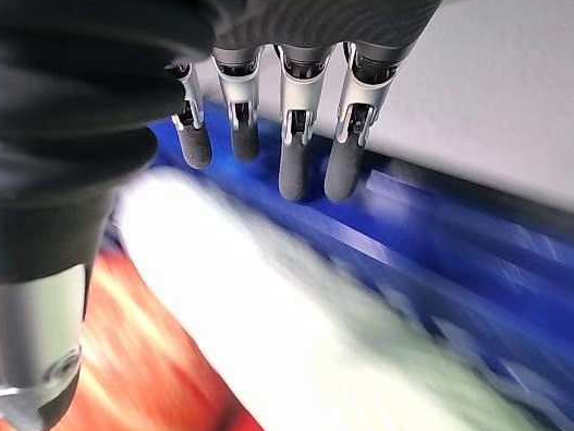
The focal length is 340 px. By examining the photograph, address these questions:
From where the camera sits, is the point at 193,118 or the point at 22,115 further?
the point at 193,118

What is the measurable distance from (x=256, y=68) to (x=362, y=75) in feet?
0.133

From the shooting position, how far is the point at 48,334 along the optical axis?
0.066 meters

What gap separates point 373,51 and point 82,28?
80mm

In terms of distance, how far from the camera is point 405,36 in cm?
8.8

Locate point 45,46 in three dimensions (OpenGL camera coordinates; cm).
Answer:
(-2.9, 2.0, -4.1)

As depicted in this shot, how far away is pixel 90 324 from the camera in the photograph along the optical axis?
9.87 inches

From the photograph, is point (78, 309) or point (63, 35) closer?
point (63, 35)

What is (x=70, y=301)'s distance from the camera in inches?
2.60

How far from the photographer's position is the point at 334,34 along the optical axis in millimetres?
81

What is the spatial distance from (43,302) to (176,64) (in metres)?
0.049

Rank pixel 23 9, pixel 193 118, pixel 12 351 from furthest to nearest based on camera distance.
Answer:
pixel 193 118
pixel 12 351
pixel 23 9

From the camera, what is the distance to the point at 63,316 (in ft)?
0.218

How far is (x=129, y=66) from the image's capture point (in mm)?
50

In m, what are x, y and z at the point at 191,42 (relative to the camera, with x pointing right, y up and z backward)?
(-0.015, 0.028, -0.056)

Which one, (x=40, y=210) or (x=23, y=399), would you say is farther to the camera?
(x=23, y=399)

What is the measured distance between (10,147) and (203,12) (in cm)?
3.5

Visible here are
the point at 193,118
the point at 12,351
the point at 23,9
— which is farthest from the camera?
the point at 193,118

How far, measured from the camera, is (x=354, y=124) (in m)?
0.147

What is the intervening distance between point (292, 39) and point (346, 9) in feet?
0.044

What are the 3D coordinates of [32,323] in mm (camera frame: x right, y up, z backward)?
(-48, -20, -61)

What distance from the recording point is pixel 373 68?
0.118 m
